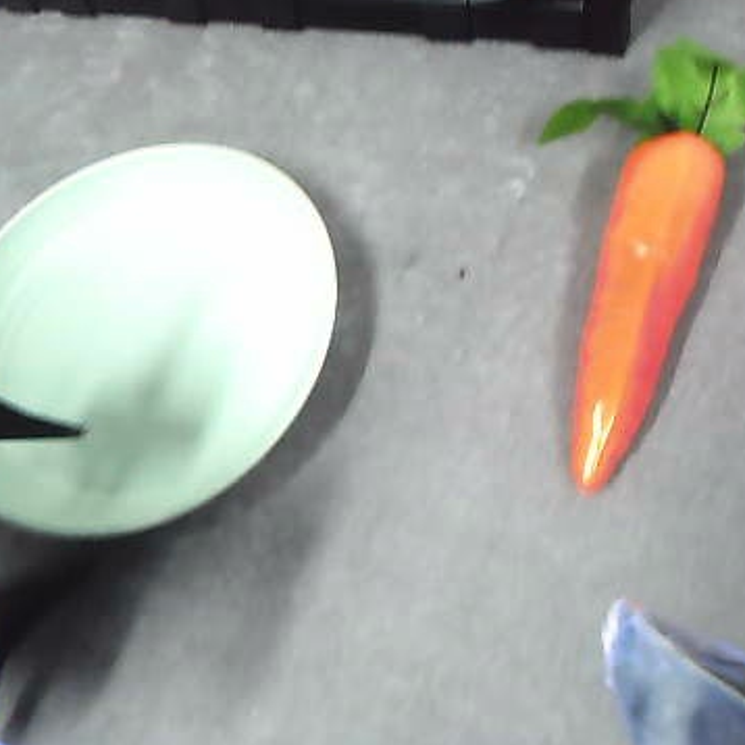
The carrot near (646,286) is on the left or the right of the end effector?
right

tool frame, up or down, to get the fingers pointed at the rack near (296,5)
up

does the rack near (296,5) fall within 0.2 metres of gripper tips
no

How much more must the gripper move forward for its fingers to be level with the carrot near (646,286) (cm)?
23.1 centimetres

